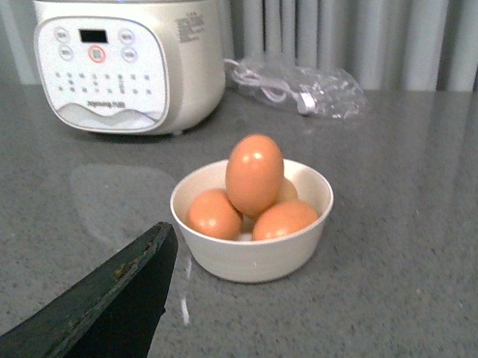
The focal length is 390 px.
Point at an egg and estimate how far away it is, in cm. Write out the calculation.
Location: (254, 168)
Edge pixels: (254, 135), (254, 218)
Span in pixels = 218 - 135 = 83 px
Actual span ~ 6.2 cm
Distance = focal length * actual span / span in pixels = 390 * 6.2 / 83 = 29.1 cm
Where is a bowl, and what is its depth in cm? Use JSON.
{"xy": [241, 260], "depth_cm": 24.6}
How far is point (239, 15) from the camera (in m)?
0.68
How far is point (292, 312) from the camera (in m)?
0.25
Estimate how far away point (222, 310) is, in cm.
24.7
